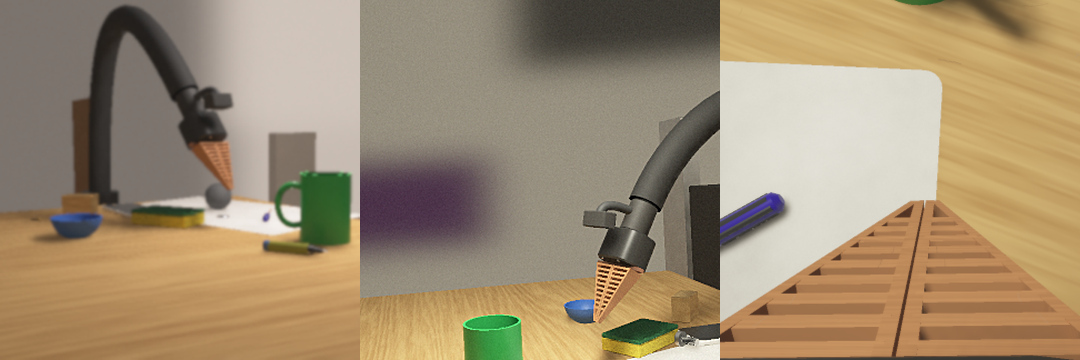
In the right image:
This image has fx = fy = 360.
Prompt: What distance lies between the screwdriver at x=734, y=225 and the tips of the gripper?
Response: About 11 centimeters straight-line.

